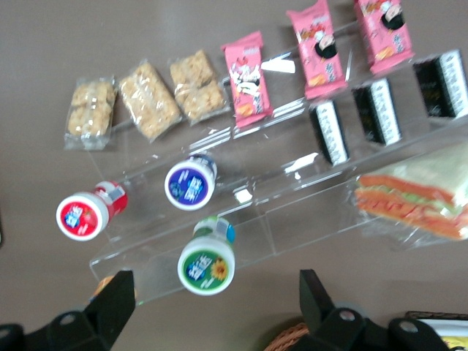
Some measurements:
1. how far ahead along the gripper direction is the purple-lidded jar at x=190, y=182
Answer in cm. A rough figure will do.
Around 16 centimetres
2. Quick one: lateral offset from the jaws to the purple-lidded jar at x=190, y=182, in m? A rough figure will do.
Left 0.04 metres
